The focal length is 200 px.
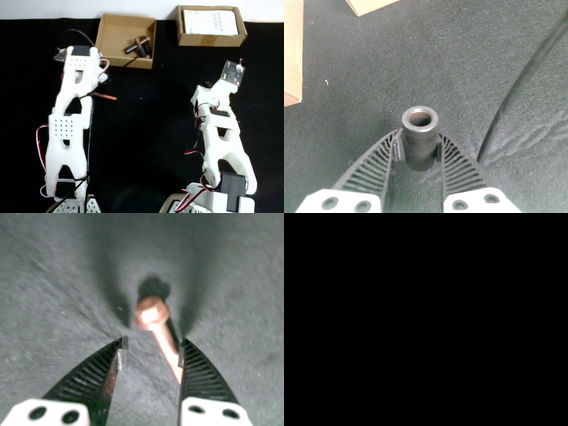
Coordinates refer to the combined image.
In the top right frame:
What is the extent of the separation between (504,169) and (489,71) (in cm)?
8.4

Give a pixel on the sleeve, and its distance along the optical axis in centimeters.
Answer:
[420,133], 10.3 centimeters

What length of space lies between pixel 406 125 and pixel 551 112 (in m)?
0.123

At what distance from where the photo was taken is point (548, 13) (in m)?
0.187

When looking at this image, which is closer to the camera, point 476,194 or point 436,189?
point 476,194

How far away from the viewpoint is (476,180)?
0.286 ft

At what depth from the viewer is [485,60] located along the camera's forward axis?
0.185m

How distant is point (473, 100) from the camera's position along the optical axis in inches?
6.92

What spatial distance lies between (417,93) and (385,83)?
0.115 ft

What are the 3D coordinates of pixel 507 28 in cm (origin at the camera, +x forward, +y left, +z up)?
(19.1, -7.9, 7.1)

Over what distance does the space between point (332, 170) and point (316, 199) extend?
11.6cm

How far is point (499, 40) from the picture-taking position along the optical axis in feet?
0.618

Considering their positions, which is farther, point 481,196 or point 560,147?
point 560,147

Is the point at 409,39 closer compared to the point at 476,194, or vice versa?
the point at 476,194

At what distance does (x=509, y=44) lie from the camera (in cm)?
18.5

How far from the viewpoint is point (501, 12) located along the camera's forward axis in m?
0.198

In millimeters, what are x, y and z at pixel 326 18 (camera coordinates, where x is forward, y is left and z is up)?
(240, 115, 102)

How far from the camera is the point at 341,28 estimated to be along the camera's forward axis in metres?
0.230
